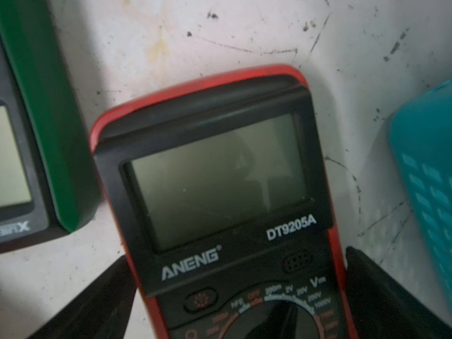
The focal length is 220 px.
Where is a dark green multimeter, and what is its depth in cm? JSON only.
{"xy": [14, 193], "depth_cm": 8.3}
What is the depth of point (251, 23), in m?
0.108
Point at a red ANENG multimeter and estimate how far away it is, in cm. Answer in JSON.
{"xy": [202, 261], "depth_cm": 8.0}
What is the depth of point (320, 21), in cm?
11.1
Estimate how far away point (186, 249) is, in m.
0.079
